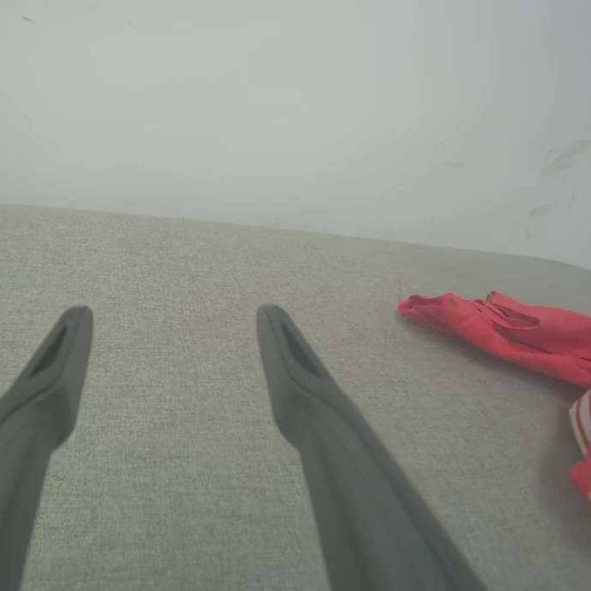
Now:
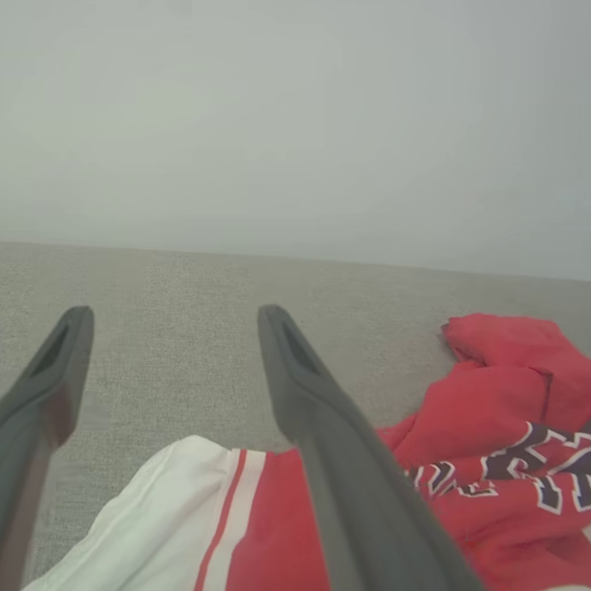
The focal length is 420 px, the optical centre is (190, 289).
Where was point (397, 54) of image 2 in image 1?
[348, 14]
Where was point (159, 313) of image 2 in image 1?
[84, 273]
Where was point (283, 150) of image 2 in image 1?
[230, 111]
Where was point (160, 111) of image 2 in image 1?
[98, 60]
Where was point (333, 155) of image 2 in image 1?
[281, 119]
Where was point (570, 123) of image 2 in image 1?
[512, 99]
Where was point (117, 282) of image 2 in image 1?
[40, 240]
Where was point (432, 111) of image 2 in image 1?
[381, 78]
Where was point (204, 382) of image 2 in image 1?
[127, 345]
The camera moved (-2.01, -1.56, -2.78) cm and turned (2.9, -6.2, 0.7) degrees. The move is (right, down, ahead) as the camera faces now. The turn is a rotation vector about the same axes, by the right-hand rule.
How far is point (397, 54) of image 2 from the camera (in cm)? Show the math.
Same point in image 1: (348, 14)
Lens distortion: too large to triangulate
Depth by eye ≈ 54.3 cm
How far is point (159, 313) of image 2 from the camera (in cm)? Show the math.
Same point in image 1: (84, 273)
Lens distortion: small
Without the rotation = (84, 273) rotated by (-2.9, 6.2, -0.7) degrees = (131, 295)
Disparity in x = 131 - 159 = -28 px
Pixels from centre = 131 - 190 = -59 px
Depth = (focal length × move right - pixels from centre × move ahead) / disparity = (420 × (-2.01) - (-59) × (-2.78)) / (-28) = (-844.2 - 164.02) / (-28) = -1008.22 / (-28) = 36.0 cm
